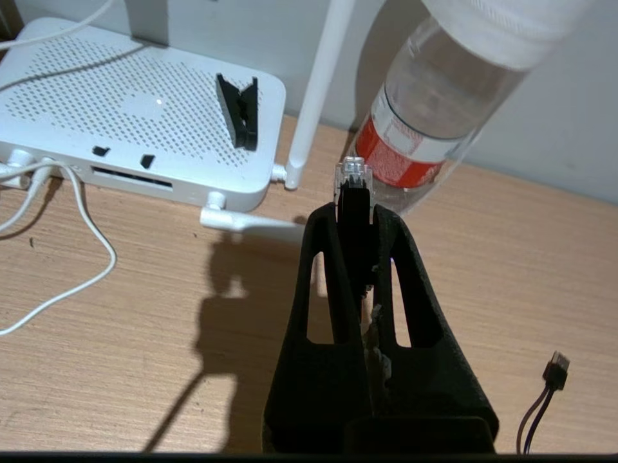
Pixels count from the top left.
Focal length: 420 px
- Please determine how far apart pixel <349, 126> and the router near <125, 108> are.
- 7.6 in
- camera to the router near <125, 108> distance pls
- 12.1 in
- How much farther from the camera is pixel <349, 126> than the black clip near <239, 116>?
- 2.9 in
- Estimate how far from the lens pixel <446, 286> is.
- 13.6 in
